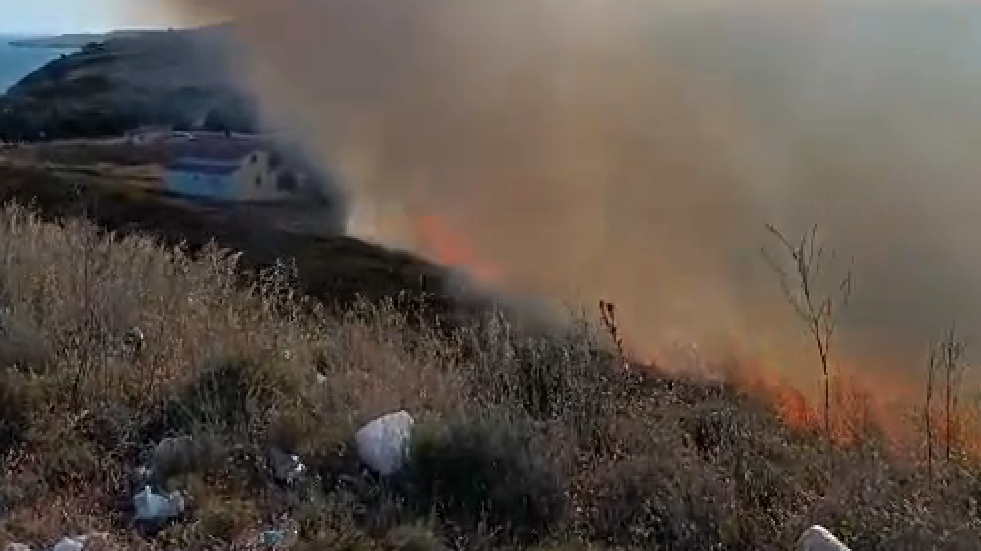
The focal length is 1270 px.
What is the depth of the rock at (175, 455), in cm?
544.5
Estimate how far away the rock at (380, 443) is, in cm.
542.2
